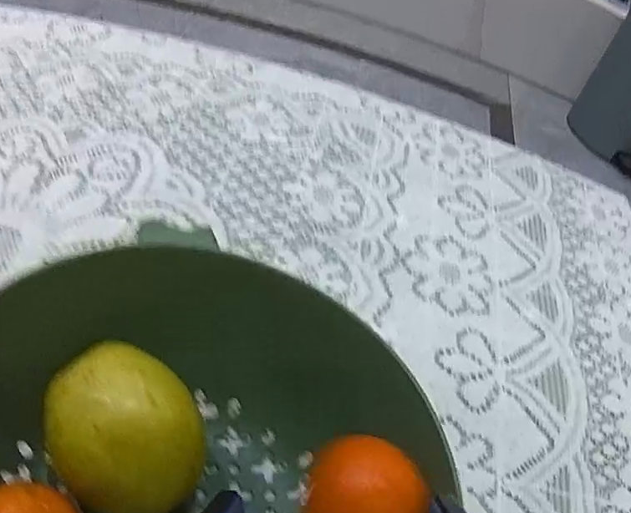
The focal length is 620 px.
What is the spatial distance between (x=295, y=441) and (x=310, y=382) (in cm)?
3.6

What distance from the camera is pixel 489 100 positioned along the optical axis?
1494 mm

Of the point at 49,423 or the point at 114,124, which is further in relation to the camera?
the point at 114,124

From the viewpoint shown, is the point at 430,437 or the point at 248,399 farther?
the point at 248,399

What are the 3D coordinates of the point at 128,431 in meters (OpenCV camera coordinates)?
(-0.068, 0.062, 0.214)

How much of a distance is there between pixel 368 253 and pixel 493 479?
158 mm

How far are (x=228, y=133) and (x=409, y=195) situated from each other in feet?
0.44

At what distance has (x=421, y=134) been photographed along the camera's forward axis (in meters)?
0.51

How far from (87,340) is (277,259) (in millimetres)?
146

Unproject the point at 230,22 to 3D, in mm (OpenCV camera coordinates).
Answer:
(-207, -578, 1452)

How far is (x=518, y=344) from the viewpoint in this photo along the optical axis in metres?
0.37

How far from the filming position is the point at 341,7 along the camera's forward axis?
5.254ft

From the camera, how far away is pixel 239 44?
1385mm

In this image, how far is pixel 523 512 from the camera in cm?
29.0

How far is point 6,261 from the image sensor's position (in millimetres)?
320

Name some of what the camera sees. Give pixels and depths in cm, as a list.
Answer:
- yellow-green pear (124, 441): 21.2 cm
- green colander bowl (222, 315): 25.5 cm

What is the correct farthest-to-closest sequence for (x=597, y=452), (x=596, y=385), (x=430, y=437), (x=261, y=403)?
1. (x=596, y=385)
2. (x=597, y=452)
3. (x=261, y=403)
4. (x=430, y=437)

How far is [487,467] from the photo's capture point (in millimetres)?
304
